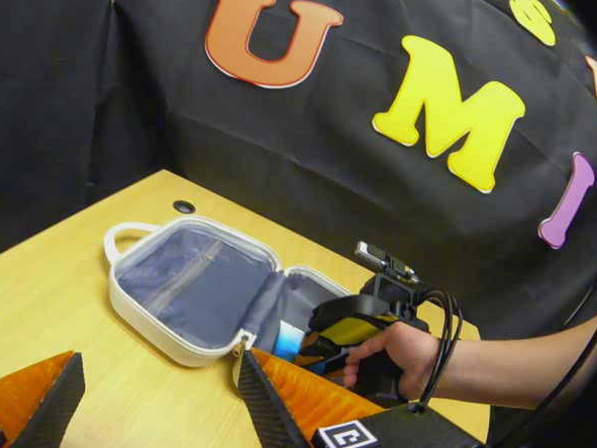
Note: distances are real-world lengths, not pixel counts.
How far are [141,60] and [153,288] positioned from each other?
654 millimetres

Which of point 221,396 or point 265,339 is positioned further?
point 265,339

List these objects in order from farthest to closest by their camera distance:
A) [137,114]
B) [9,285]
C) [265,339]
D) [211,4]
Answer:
[137,114] → [211,4] → [265,339] → [9,285]

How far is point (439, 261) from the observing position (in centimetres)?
82.3

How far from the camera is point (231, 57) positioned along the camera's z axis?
2.116 ft

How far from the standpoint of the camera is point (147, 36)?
60.5cm

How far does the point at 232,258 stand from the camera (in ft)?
1.73

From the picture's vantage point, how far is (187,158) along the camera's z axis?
76.8 cm

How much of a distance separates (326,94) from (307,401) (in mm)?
696

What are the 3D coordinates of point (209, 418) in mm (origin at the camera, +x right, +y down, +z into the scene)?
(-77, 254, 298)

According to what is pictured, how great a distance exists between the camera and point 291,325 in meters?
0.51

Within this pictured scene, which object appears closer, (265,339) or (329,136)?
(265,339)

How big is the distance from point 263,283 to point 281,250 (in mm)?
228

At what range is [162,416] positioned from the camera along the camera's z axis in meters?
0.27

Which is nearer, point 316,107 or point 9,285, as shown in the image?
point 9,285

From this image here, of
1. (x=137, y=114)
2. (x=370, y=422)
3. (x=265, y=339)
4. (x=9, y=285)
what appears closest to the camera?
(x=370, y=422)

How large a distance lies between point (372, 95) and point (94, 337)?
2.395ft

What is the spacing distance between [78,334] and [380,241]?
71.2 centimetres

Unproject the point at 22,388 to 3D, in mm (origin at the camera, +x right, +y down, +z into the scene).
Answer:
(-91, 72, 69)

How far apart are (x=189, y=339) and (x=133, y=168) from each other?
25.94 inches

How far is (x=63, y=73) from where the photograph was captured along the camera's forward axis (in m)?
0.53

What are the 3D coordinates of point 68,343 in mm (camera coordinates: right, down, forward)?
(-245, 161, 268)

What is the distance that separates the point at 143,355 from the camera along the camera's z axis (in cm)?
32.0
